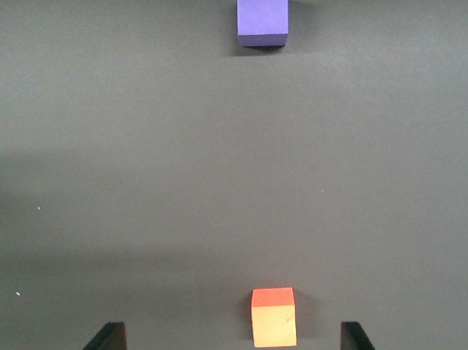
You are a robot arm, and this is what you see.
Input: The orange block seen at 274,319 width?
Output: 62 mm
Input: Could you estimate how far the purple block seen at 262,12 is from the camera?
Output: 443 mm
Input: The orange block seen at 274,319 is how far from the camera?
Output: 514 mm
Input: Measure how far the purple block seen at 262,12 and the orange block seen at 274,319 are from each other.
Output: 402 mm
